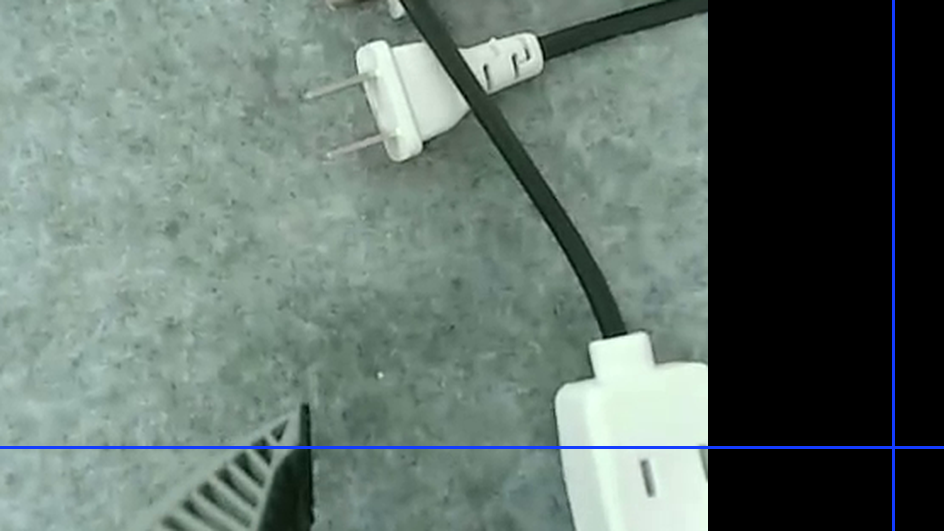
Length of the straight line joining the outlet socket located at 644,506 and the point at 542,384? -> 30 mm
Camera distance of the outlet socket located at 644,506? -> 136 mm
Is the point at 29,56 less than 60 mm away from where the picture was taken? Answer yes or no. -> no
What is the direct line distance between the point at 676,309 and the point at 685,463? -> 35 mm
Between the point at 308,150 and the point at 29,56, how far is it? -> 56 mm
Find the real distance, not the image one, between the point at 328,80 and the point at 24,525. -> 103 mm
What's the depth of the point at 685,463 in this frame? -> 137 mm
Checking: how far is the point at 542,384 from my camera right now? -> 154 mm
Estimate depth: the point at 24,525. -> 145 mm
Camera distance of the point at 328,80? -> 156 mm
